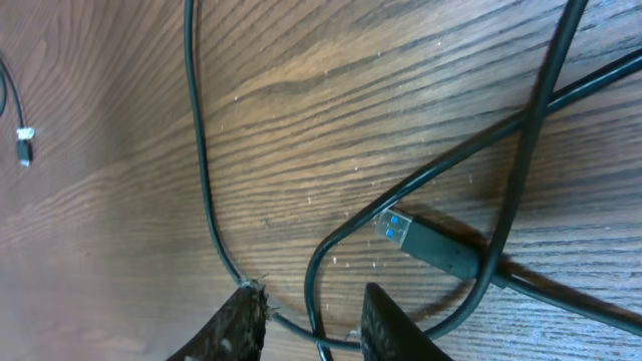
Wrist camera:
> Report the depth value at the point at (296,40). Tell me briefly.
The camera sees the point at (296,40) at a depth of 14 cm.
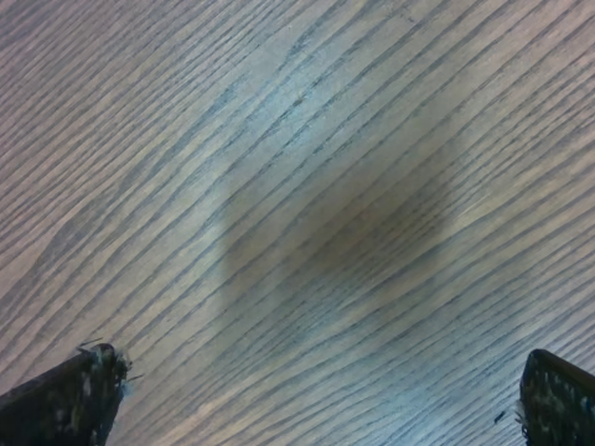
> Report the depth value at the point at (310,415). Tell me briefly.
The camera sees the point at (310,415) at a depth of 22 cm.
